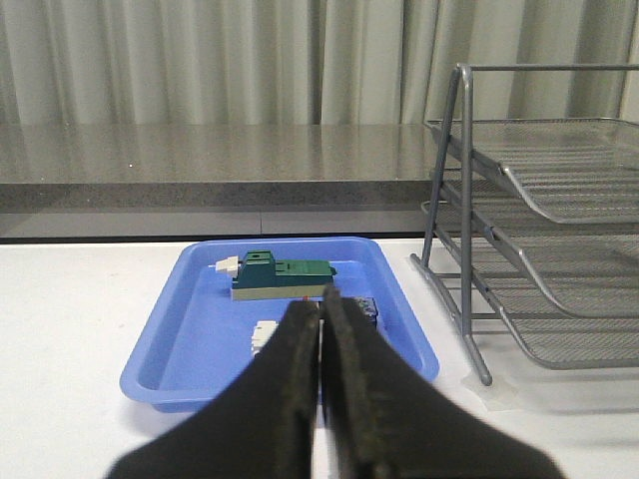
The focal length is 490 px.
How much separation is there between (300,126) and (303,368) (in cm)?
119.5

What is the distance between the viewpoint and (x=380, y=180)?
734 millimetres

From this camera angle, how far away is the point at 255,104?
125.6cm

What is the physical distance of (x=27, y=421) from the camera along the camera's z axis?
391 mm

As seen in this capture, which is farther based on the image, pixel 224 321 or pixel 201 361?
pixel 224 321

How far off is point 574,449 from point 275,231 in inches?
19.61

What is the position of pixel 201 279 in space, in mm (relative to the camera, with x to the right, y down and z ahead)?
(-151, 79, 619)

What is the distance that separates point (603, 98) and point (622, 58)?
10.6cm

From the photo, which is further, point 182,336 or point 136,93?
point 136,93

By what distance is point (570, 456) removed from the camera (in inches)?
14.06

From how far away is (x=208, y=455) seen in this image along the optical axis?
2.38 inches

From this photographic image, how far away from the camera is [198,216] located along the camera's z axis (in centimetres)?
74.5

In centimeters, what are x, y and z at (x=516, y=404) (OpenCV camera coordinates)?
(16.3, 15.5, 41.0)

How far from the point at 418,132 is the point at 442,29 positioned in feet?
0.919

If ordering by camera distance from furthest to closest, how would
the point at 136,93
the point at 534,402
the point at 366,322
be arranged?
1. the point at 136,93
2. the point at 534,402
3. the point at 366,322

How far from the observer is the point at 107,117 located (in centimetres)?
129.5

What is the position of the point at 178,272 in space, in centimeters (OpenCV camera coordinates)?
(-16.9, 6.6, 58.2)

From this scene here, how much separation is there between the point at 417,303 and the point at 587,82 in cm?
104.4

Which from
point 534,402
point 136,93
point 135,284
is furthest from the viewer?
point 136,93

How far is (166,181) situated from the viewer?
72.6cm

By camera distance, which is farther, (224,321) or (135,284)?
(135,284)

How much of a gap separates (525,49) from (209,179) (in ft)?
3.162

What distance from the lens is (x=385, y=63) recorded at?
1249 millimetres
